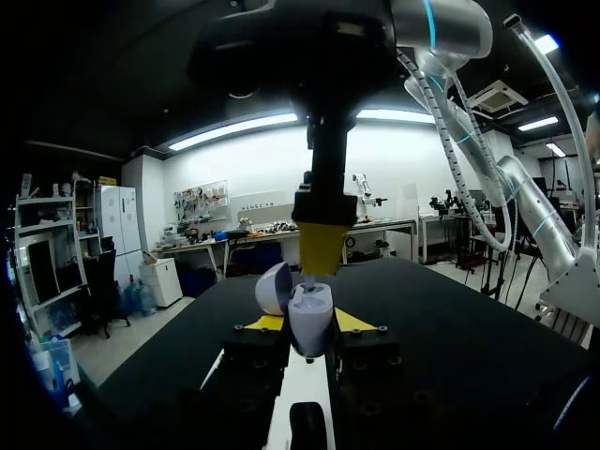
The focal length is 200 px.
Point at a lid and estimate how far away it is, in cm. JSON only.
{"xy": [273, 286], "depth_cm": 10.2}
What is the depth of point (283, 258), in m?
3.103
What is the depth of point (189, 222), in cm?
301.9
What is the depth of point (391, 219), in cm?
235.8
